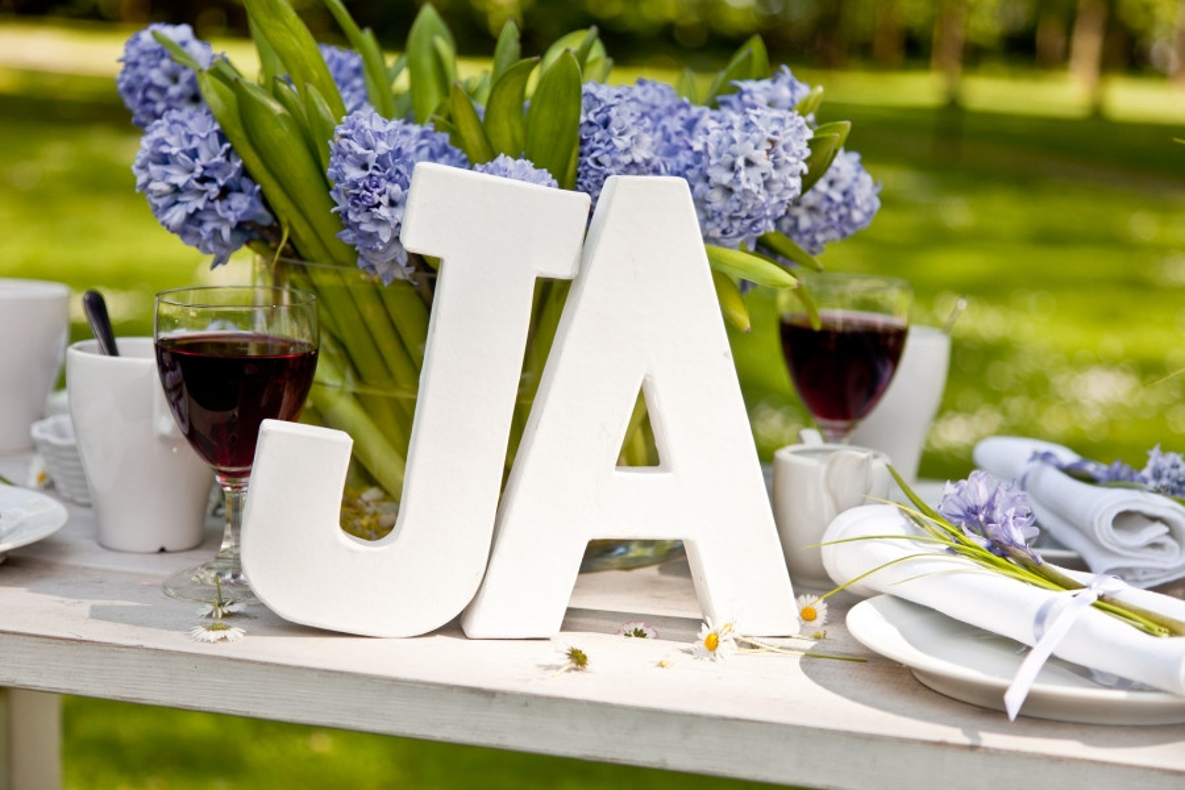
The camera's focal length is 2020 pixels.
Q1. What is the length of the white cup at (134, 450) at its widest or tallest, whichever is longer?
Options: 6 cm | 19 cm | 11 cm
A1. 11 cm

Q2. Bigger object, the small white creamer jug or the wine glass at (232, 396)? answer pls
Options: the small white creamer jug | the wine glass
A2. the wine glass

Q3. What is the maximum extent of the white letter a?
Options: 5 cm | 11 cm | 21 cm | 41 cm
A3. 21 cm

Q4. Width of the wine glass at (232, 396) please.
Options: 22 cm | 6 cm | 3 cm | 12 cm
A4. 6 cm

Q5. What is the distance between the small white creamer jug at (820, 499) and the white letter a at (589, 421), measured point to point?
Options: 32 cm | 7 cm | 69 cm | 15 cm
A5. 15 cm

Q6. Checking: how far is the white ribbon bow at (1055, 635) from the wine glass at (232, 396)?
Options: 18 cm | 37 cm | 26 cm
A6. 37 cm

